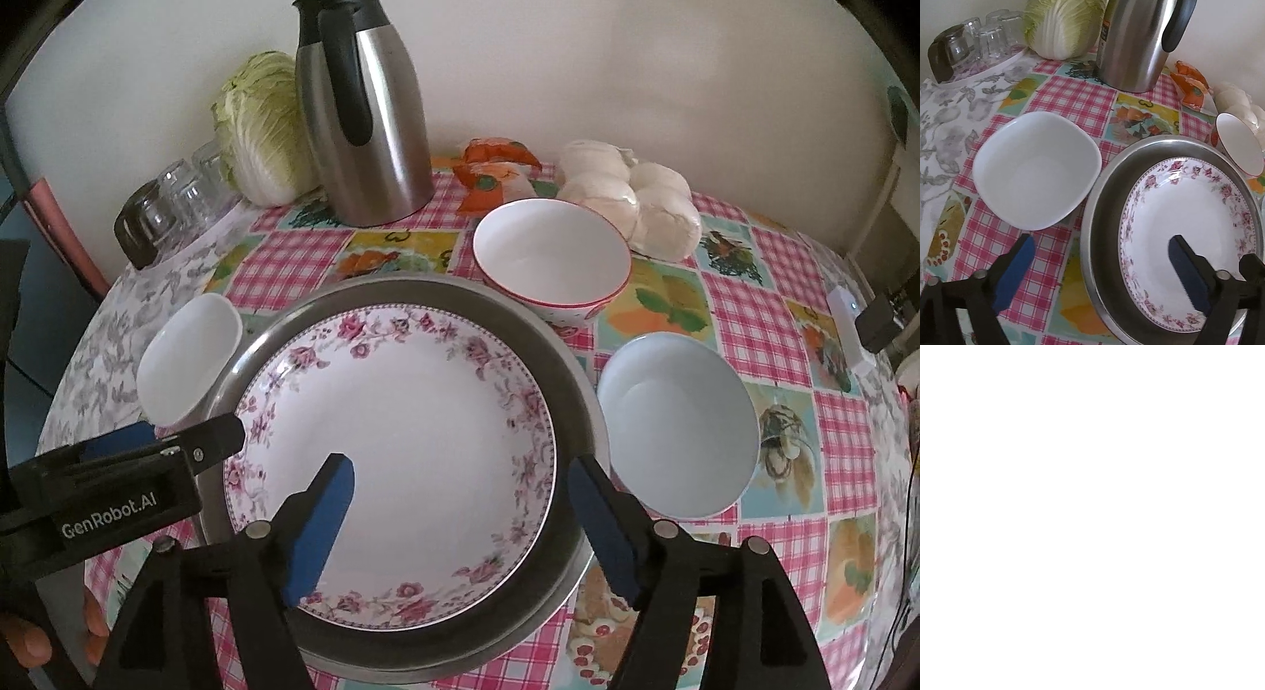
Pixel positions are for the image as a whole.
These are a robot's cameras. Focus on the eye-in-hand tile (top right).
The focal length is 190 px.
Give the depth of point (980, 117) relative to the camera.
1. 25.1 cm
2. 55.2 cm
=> 1
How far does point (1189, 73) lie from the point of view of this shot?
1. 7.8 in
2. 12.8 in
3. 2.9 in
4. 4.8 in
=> 2
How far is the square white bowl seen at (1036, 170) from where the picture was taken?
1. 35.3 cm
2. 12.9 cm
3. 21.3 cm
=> 3
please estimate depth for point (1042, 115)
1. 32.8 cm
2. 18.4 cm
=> 2
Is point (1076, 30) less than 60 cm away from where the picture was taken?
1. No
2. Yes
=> 2
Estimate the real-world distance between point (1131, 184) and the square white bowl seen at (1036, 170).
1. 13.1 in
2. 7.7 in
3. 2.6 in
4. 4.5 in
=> 4
